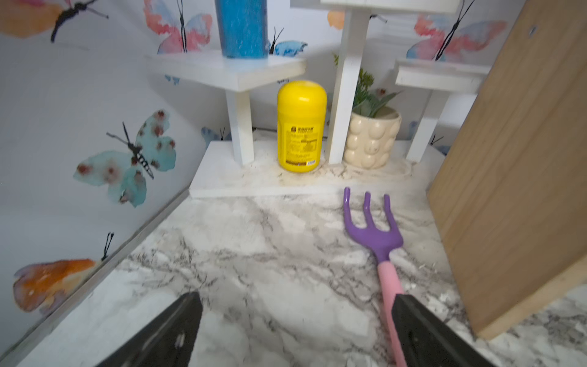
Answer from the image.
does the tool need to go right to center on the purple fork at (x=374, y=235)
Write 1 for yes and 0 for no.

1

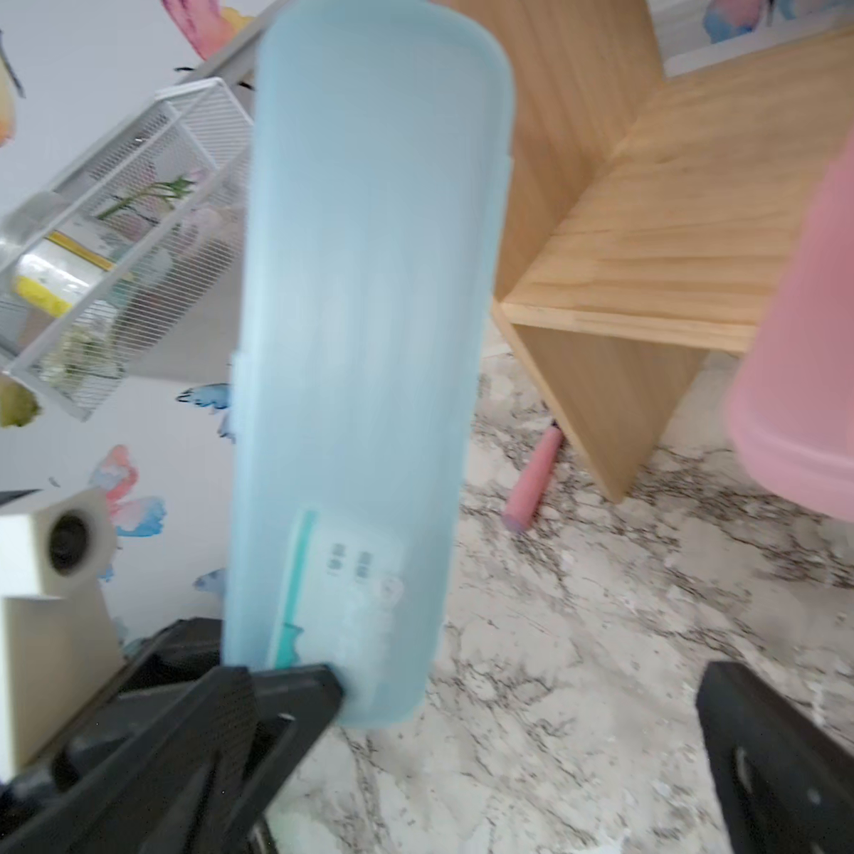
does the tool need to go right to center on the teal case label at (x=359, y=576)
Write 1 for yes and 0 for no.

0

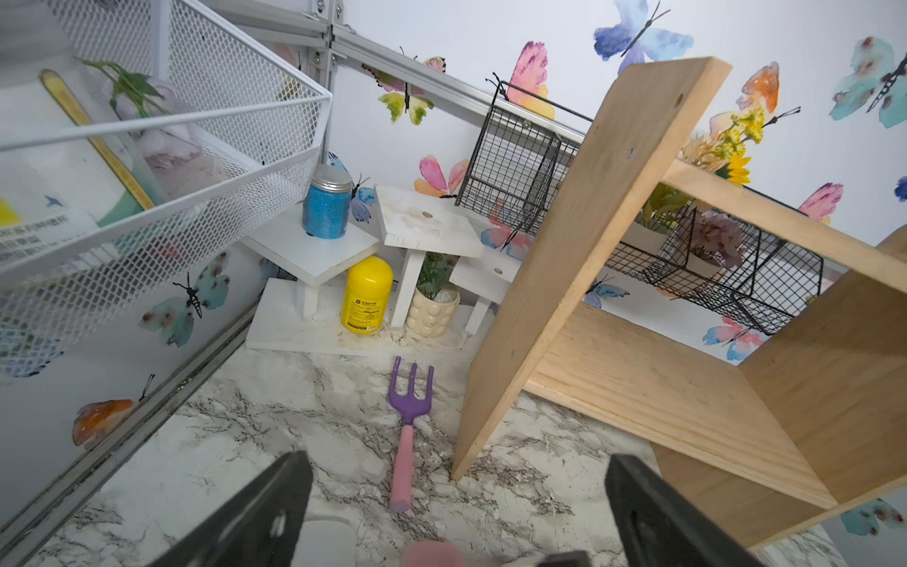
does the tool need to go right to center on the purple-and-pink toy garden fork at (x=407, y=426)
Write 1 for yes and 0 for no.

0

